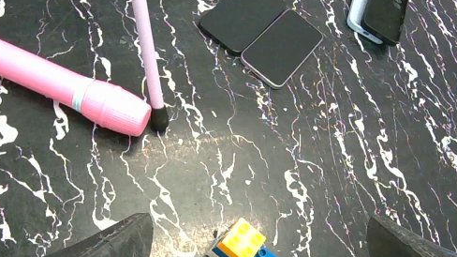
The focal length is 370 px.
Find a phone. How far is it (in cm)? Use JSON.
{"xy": [282, 49], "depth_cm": 52.9}
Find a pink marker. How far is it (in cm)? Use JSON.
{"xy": [111, 106], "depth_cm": 36.3}
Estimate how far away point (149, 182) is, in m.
0.388
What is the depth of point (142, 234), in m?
0.139
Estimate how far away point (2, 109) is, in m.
0.358
